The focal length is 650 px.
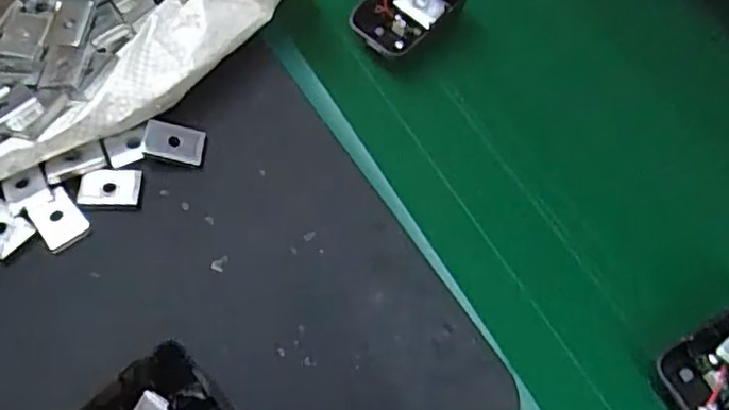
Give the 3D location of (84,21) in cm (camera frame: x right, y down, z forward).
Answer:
(-14.3, -9.3, 33.2)

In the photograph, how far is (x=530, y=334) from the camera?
33.7 cm

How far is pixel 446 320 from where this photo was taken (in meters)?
0.29

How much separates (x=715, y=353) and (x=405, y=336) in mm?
139

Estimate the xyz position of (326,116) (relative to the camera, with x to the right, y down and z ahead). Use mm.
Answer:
(-20, -48, 349)

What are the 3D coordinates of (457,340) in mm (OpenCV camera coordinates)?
(41, 59, 286)

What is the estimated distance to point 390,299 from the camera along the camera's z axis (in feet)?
0.98

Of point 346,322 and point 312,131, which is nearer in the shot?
point 346,322

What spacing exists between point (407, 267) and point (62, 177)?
0.17m

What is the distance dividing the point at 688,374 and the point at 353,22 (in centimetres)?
24.9

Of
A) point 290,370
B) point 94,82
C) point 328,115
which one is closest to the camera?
point 290,370

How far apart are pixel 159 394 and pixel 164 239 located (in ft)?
0.27

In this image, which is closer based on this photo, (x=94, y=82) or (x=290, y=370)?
(x=290, y=370)

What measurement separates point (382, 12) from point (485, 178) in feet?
0.38

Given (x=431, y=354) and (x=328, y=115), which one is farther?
(x=328, y=115)

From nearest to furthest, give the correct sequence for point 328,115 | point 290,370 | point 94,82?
1. point 290,370
2. point 94,82
3. point 328,115

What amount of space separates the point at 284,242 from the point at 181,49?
110 mm

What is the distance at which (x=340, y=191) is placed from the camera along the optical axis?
32.5cm

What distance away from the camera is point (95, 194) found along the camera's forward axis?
31.1 centimetres

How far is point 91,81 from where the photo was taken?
1.043 feet

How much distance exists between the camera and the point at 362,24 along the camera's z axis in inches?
14.81

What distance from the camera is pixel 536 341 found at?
33.4cm

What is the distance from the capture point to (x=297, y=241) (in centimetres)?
31.0
